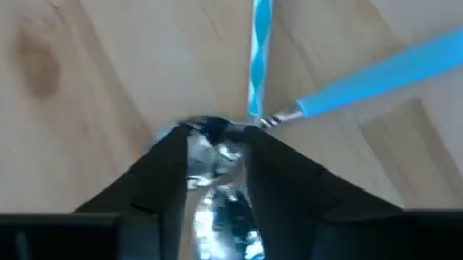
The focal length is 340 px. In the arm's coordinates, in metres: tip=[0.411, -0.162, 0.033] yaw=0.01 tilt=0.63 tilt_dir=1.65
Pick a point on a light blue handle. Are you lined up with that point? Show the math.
Light blue handle: pixel (452, 48)
Going straight down, the gripper lands at: (217, 149)
Gap right in the picture ~ 0.098 m
Gap up in the picture ~ 0.040 m
Picture right, in the arm's axes = (cos(yaw), sin(yaw)) = (cos(0.01), sin(0.01)) = (1.000, 0.010)
Picture up, in the arm's axes = (-sin(yaw), cos(yaw)) = (-0.010, 1.000)
Move = gap right * picture right + gap up * picture up = 0.098 * (1.000, 0.010) + 0.040 * (-0.010, 1.000) = (0.098, 0.041) m
Target = tip + move = (0.411, -0.162) + (0.098, 0.041) = (0.509, -0.121) m
Length of the move = sqrt(0.098**2 + 0.041**2) = 0.106 m
Lined up (within 0.02 m)? 0.106 >= 0.02, so no
